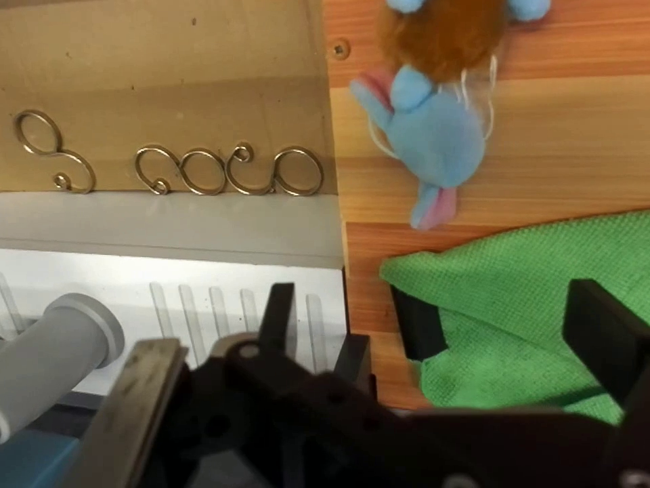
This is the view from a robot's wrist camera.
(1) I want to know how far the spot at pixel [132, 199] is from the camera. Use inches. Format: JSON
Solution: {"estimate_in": 14.8}
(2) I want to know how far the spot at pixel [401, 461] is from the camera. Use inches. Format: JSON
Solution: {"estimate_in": 2.9}
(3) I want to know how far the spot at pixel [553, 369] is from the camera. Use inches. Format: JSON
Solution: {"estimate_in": 8.9}
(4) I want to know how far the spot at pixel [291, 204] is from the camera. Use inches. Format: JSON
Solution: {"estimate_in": 13.2}
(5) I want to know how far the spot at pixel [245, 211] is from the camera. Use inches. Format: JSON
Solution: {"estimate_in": 13.1}
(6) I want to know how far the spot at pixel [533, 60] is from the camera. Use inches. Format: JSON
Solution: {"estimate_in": 7.0}
